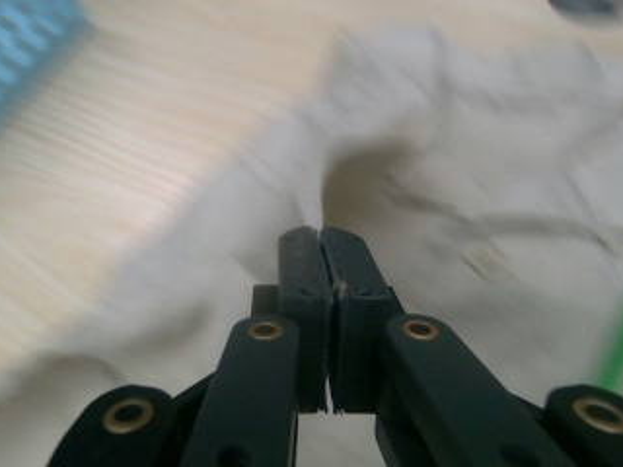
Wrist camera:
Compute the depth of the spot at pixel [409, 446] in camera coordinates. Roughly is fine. About 0.07 m.
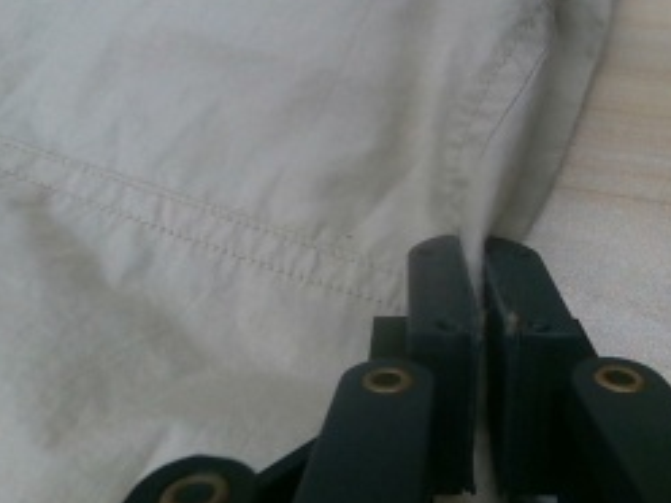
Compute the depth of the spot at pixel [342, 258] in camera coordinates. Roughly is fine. About 0.10 m.
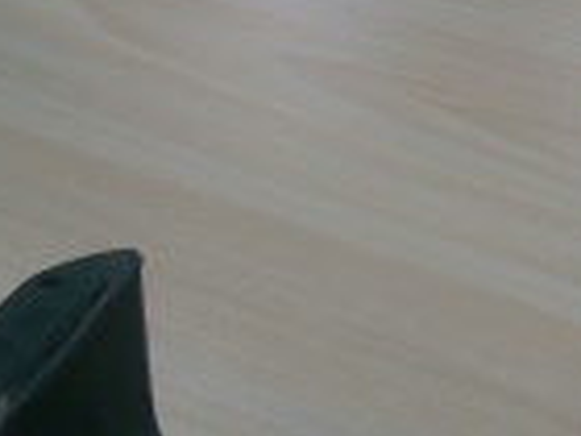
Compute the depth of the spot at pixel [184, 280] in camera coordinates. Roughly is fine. About 0.19 m.
